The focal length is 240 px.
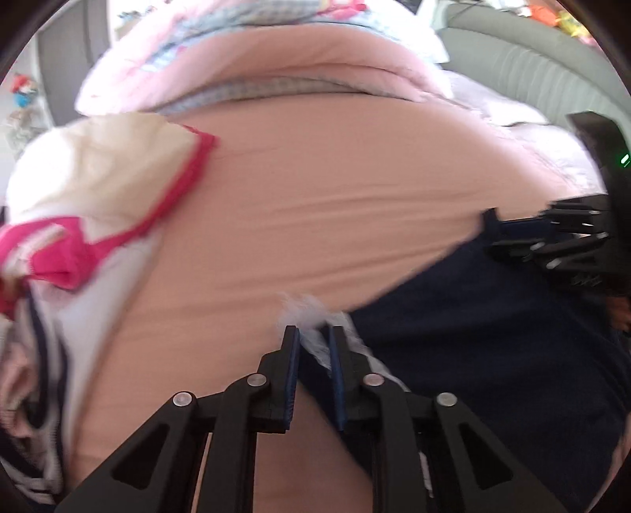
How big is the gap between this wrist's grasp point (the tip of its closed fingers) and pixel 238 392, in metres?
0.067

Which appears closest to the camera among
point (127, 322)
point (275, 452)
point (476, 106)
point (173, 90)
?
point (275, 452)

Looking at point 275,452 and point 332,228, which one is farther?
point 332,228

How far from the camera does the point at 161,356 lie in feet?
0.422

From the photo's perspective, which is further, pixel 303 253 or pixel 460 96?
pixel 460 96

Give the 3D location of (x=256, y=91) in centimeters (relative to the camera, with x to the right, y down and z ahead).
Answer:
(-12.1, -38.1, 40.6)

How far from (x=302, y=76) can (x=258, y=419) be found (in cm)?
54.8

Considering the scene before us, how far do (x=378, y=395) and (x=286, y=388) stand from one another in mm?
30

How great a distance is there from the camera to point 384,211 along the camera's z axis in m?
0.207

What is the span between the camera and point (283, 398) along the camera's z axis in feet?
0.229

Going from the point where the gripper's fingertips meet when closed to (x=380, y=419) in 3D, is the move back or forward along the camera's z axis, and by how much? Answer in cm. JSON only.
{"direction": "back", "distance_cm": 7.1}

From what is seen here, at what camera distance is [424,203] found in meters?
0.219

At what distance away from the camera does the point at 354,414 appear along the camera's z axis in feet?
0.212

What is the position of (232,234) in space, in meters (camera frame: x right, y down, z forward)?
(-0.066, -0.029, 0.189)

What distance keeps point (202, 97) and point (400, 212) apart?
476mm

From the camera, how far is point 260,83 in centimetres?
38.5

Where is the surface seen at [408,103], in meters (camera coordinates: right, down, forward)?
(0.224, -0.394, 0.443)

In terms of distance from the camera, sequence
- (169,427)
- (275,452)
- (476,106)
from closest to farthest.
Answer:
(169,427) → (275,452) → (476,106)

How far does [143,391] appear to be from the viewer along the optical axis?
114 mm

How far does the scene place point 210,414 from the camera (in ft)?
0.202

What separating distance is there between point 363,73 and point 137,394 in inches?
24.18

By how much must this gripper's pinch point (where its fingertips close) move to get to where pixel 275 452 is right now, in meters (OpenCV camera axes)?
(-0.020, 0.063, -0.028)

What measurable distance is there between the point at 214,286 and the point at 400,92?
22.79 inches

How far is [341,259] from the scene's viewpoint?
17.5 centimetres

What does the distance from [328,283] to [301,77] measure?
0.466 meters

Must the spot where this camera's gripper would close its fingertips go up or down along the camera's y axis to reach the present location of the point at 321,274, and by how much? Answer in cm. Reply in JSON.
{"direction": "up", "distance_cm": 3.2}

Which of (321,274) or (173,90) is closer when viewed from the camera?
(321,274)
